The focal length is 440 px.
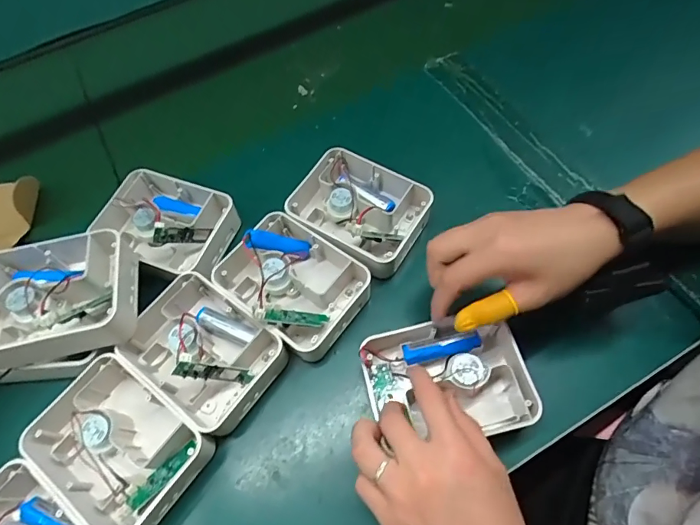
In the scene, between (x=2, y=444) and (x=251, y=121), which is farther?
(x=251, y=121)

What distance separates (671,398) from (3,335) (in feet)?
1.822

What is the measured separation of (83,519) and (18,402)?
7.17 inches

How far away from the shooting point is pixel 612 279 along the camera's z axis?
333 mm

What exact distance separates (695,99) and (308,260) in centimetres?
54.5

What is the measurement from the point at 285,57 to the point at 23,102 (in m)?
0.886

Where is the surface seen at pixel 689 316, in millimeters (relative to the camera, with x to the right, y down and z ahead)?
(305, 48, 392)

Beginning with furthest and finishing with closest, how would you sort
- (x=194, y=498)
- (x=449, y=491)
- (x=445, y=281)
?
(x=194, y=498) → (x=445, y=281) → (x=449, y=491)

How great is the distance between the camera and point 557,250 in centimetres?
31.2

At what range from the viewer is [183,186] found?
1.531ft

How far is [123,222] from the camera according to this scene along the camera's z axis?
458 mm

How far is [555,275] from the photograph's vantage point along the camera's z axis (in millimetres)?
315

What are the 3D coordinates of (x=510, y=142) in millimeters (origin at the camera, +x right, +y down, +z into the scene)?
(189, -141, 513)

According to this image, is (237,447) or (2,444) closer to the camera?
(237,447)

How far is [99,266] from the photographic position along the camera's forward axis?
396mm

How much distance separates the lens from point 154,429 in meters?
0.380

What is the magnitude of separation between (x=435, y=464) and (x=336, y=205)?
0.255 m

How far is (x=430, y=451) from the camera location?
286 millimetres

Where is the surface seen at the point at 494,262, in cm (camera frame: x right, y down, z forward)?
(10.3, 0.0, 31.1)

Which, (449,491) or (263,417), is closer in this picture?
(449,491)

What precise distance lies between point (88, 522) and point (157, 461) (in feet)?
0.194

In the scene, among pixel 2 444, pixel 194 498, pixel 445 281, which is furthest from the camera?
pixel 2 444

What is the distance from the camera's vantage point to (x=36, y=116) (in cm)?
111.5
